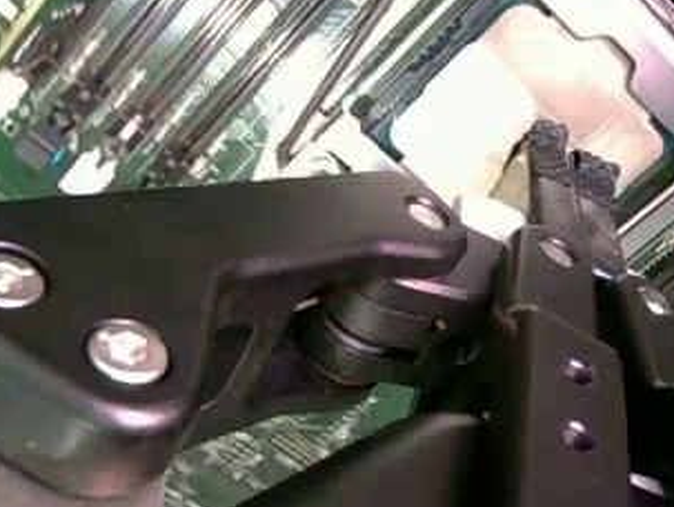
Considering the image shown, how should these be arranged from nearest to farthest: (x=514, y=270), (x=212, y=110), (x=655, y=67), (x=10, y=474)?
1. (x=10, y=474)
2. (x=514, y=270)
3. (x=655, y=67)
4. (x=212, y=110)

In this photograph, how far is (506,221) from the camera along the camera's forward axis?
0.134m

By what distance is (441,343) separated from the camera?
0.112 m

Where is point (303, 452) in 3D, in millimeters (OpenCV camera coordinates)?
(-8, 51, 230)

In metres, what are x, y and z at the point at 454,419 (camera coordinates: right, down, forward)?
(0.012, 0.016, 0.086)

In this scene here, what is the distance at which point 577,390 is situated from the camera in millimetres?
86

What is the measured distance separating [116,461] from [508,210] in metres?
0.083

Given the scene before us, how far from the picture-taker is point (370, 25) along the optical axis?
0.168 metres

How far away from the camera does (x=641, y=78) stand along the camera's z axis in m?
0.160

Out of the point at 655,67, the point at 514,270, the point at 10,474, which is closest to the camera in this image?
the point at 10,474

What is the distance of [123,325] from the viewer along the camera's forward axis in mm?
76

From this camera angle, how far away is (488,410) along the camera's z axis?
3.56 inches

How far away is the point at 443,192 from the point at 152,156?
5.9 centimetres

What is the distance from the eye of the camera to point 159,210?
3.62 inches

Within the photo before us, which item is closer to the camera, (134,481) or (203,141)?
(134,481)

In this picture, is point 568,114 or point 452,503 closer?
point 452,503

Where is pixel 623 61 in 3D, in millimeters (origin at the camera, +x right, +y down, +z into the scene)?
(54, -36, 160)

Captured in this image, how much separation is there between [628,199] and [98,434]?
0.432 feet

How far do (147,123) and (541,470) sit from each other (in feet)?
0.426

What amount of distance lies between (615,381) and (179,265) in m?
0.046

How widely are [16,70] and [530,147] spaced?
0.091 meters

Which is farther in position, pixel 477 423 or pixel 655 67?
pixel 655 67

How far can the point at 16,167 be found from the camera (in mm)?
197
